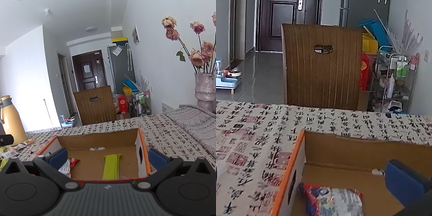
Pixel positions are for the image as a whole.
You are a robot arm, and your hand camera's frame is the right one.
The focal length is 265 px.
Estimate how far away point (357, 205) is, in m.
0.321
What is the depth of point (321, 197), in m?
0.339
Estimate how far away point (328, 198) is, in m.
0.336
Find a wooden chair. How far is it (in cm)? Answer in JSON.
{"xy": [324, 69], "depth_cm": 119.5}
